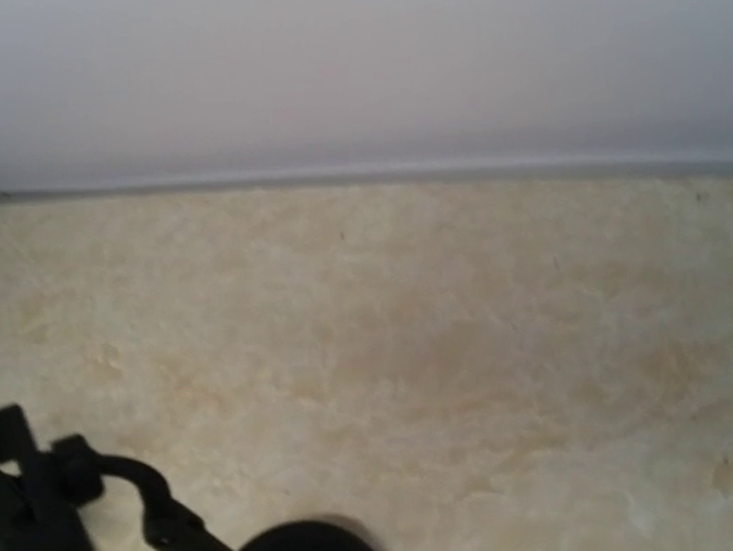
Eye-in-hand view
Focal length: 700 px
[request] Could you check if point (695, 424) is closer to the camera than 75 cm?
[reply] Yes
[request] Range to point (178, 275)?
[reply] Approx. 62.6 cm
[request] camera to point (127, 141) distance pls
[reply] Approx. 73.5 cm
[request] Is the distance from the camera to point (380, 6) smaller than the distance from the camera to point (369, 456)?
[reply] No
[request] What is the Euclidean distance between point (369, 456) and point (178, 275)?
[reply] Approx. 27.9 cm
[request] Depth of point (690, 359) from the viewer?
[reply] Approx. 40.4 cm
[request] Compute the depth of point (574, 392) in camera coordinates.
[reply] Approx. 41.8 cm
